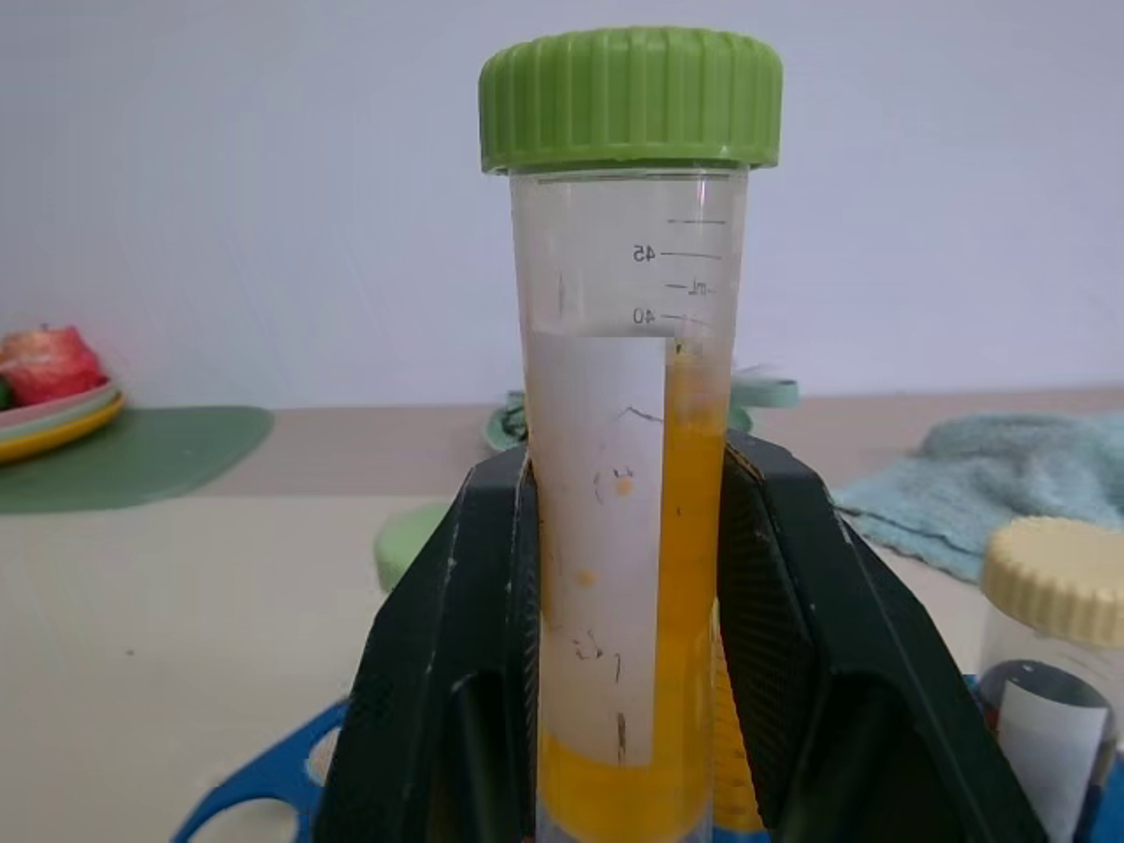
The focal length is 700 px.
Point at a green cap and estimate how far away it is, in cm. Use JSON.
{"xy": [638, 92], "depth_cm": 6.4}
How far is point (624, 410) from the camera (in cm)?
7.5
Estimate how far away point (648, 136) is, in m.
0.065
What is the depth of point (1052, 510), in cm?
34.1
